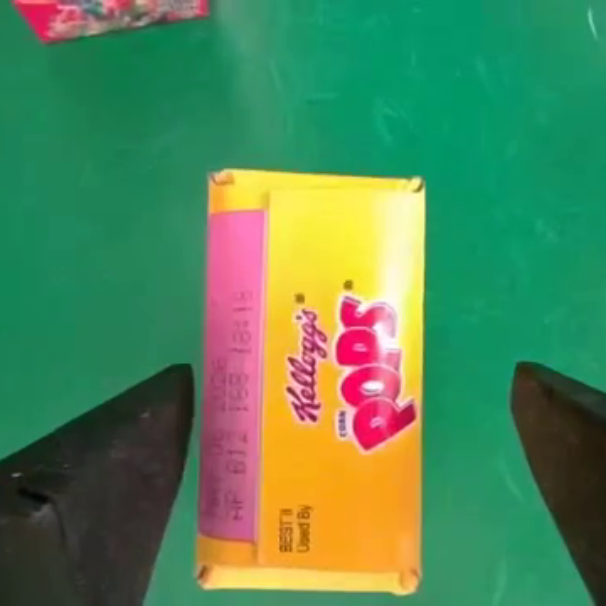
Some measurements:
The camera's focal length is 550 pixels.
[INFO] the yellow cereal box near (312, 388) side-to-side offset: 1 cm to the left
[INFO] the yellow cereal box near (312, 388) offset above or below gripper aim (wrist camera): 1 cm up
